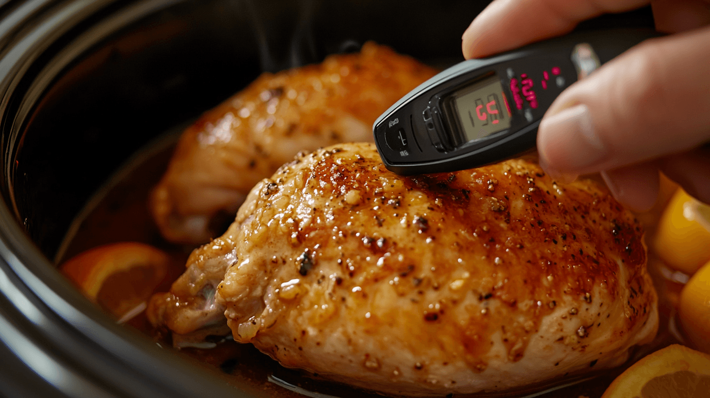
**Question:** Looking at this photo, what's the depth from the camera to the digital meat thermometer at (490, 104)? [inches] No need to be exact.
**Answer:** 10 inches.

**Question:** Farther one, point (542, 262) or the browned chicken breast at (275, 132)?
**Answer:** The browned chicken breast at (275, 132).

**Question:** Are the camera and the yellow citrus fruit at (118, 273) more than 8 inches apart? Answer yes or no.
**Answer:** Yes.

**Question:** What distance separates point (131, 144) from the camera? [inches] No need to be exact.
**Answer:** 17 inches.

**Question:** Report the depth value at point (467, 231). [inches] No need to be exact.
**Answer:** 11 inches.

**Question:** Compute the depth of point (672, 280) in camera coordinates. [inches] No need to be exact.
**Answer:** 13 inches.

